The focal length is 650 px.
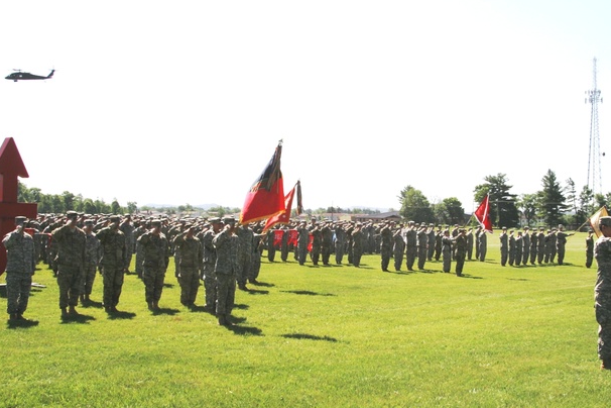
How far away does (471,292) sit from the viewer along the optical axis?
19.4 metres

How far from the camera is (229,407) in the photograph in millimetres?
7089

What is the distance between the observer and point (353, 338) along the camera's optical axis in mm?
11148

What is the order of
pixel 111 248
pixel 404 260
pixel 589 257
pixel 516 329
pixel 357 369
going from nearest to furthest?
pixel 357 369
pixel 516 329
pixel 111 248
pixel 589 257
pixel 404 260

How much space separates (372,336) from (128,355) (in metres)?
4.11

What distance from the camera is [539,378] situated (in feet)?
26.8

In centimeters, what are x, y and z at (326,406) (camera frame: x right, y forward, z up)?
(23, 710, -220)

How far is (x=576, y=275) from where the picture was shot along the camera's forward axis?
26.7 metres

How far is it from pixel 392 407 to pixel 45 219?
2480 cm

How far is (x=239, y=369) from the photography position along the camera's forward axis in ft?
29.0

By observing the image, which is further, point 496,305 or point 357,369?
point 496,305

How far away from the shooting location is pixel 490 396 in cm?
738

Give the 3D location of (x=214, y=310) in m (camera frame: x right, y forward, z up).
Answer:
(-1.97, 14.40, -2.32)

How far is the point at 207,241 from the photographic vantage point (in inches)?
619

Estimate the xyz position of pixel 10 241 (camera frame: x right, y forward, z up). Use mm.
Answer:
(-5673, 13014, -731)

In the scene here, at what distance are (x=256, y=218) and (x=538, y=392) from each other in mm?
10177

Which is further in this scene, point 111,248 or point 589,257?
point 589,257

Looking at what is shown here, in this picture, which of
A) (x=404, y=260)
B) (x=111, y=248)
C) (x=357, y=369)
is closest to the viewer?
(x=357, y=369)

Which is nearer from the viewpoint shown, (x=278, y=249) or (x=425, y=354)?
(x=425, y=354)

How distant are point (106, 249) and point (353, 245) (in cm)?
1799

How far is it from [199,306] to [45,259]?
13.6 m

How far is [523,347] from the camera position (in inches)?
397

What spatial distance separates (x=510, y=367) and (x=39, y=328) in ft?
26.8
